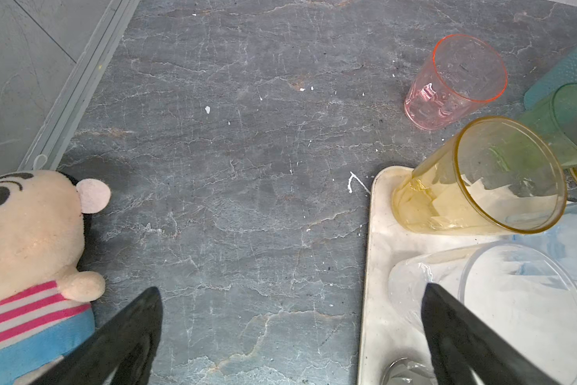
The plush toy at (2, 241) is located 248 mm from the end effector's fingertips.
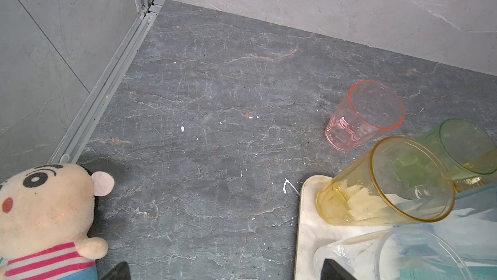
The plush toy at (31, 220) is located 233 mm from the end effector's fingertips.
